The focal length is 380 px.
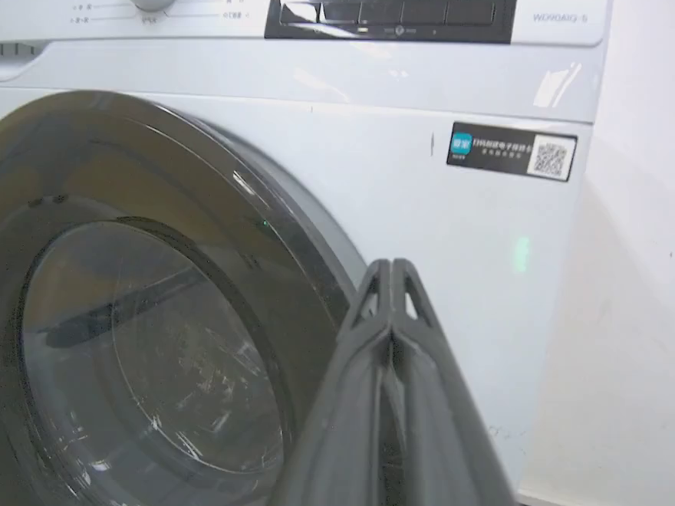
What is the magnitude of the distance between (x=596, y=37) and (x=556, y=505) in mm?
858

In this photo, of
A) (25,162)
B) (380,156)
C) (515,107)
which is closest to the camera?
(515,107)

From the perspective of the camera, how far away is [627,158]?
56.0cm

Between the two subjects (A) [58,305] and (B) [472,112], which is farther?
(A) [58,305]

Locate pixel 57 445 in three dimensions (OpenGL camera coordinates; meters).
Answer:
(-0.277, -0.191, -0.397)

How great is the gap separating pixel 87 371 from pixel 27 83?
27.0 cm

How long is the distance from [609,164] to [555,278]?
1.757 feet

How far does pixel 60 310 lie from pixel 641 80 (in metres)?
0.826

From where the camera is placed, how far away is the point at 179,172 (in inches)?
8.93

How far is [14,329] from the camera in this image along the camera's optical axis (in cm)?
38.2

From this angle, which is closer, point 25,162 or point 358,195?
point 358,195

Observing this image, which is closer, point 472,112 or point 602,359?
point 472,112

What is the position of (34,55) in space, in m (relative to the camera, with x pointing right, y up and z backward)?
(-0.263, 0.172, -0.345)

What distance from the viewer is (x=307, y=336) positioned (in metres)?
0.211

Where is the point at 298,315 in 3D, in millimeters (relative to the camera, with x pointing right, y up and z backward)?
(-21, -35, -211)

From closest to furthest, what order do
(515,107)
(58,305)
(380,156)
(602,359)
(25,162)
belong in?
(515,107) < (380,156) < (25,162) < (58,305) < (602,359)

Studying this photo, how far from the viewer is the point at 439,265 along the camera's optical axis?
21.5cm

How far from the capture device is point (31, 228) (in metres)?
0.325

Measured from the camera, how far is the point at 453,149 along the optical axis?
20.9 centimetres

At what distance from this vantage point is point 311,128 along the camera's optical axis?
0.243 meters

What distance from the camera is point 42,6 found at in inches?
12.92

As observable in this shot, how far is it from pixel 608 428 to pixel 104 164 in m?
0.839

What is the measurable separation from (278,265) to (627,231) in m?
0.636
